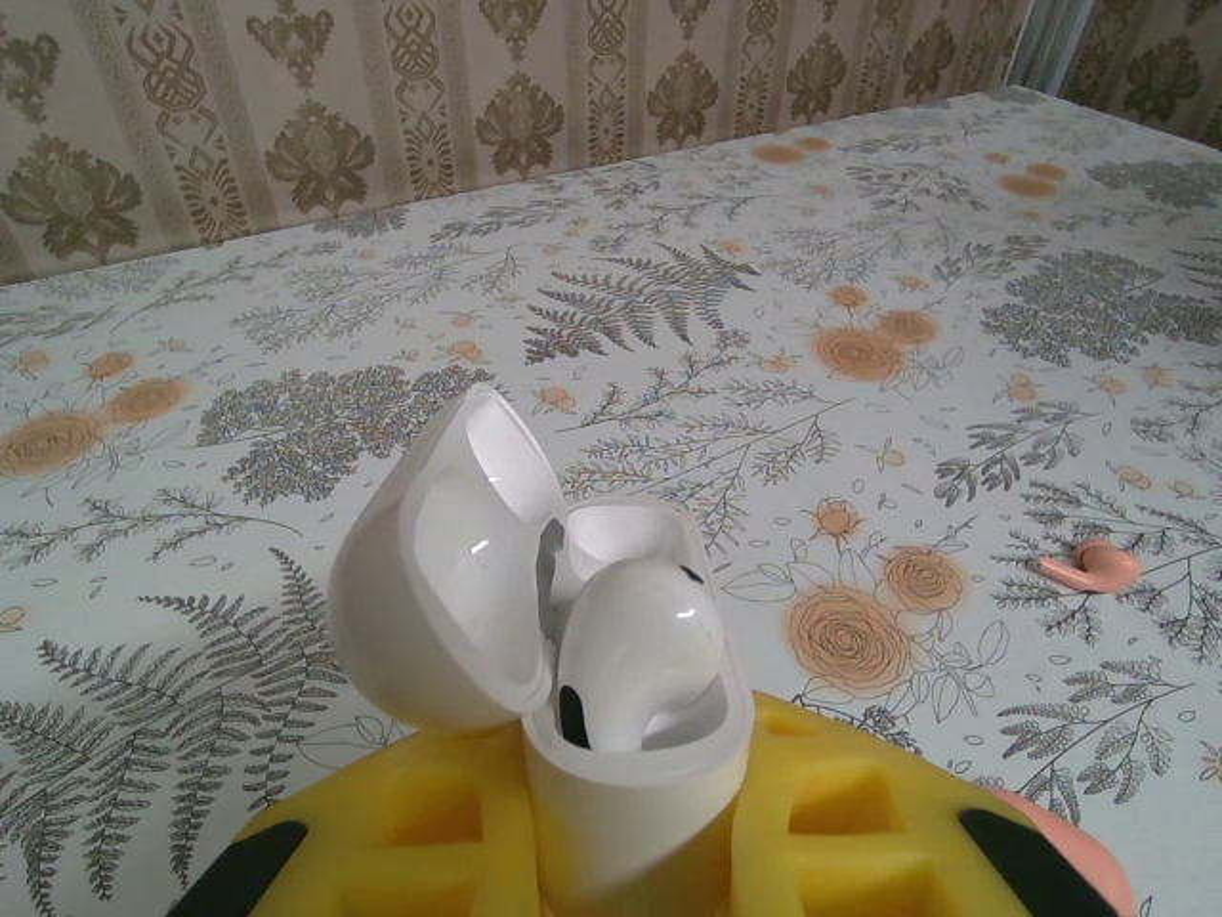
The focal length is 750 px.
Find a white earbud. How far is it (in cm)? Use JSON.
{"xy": [642, 648], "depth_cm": 7.0}
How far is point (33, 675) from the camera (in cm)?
22.9
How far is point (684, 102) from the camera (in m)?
0.593
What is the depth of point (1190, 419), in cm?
34.0
